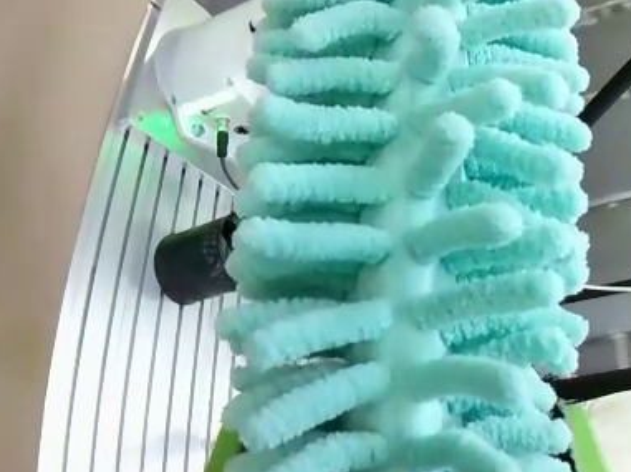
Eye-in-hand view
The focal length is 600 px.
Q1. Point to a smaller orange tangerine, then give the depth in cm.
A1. Not visible.

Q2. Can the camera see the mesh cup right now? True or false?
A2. False.

Q3. Find the depth of the surface at <313, 214>. Report lengths in cm. No need to be exact. Leave out the unit.
A3. 11

Q4. What's the camera depth reading for the duster seen at <403, 264>? Report lengths in cm. No need to be exact. Leave out the unit.
A4. 10

